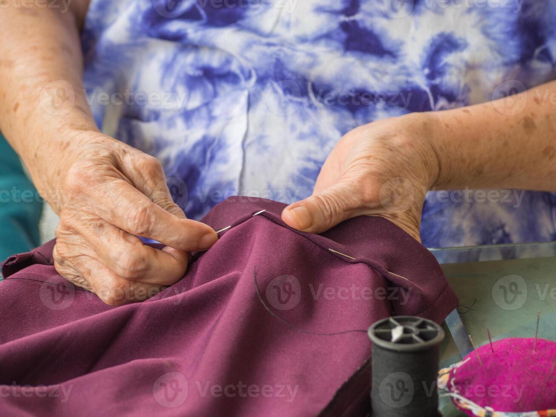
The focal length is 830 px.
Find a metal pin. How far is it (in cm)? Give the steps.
Position in the image: (536, 331)
Opposite edges: (534, 351), (539, 309)
Apparent span = sqrt((539 - 534)^2 + (351 - 309)^2) = 42 px
True span: about 2.2 cm
Depth = focal length * true span / apparent span = 830 * 2.2 / 42 = 43.5 cm
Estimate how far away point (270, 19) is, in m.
0.653
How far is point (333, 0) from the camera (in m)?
0.639
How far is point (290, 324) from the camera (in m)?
0.437
